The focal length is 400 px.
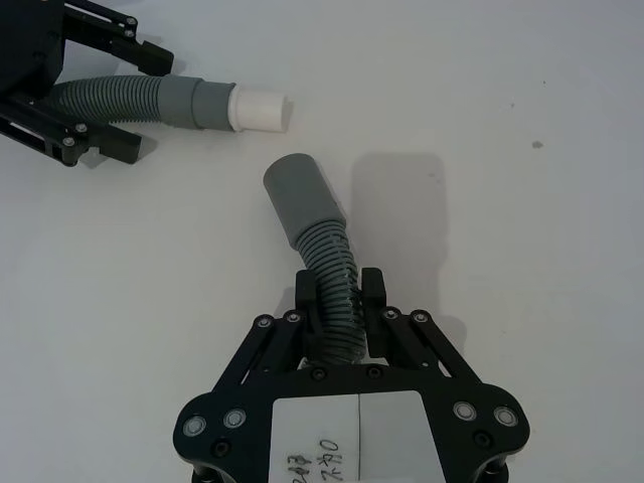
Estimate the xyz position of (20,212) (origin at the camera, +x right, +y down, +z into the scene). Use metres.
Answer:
(-0.154, -0.015, 0.199)

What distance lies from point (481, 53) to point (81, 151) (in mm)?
203

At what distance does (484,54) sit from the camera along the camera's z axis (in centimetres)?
20.4

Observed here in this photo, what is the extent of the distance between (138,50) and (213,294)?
0.455 ft

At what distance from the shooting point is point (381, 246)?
0.566ft

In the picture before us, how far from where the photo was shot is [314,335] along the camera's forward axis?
15.4 cm

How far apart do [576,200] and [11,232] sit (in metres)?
0.27

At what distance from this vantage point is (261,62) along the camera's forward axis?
0.716ft

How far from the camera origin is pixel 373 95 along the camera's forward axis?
20.2cm

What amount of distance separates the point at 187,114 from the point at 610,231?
197mm

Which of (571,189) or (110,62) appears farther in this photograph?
(110,62)

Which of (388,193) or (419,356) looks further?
(388,193)

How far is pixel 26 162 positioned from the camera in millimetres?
210

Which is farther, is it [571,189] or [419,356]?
[571,189]

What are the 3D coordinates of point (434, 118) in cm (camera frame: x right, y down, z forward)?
(5.4, -6.0, 19.3)

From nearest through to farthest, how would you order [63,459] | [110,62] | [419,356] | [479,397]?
[479,397]
[419,356]
[63,459]
[110,62]

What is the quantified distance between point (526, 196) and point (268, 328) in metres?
0.12

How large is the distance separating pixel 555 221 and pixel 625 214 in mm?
29

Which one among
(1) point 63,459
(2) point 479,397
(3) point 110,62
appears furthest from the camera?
(3) point 110,62

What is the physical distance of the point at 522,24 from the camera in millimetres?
209

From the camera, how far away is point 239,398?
109 mm

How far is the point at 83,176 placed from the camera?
0.20 metres

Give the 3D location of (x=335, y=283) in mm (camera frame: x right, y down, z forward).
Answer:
(5, 17, 164)
